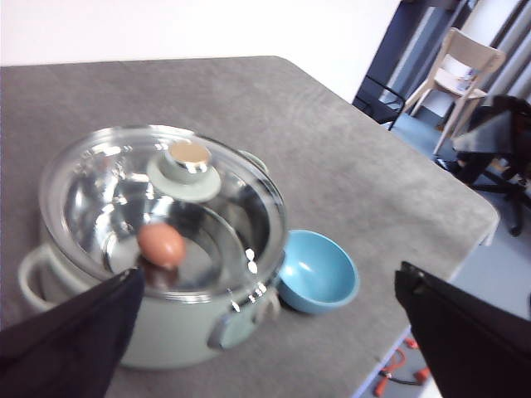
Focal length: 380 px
In the real world, how wide is the brown egg, in m?
=> 0.054 metres
How far is the brown egg seen at x=163, y=248 to the lid seen at x=120, y=180, in m?
=> 0.096 metres
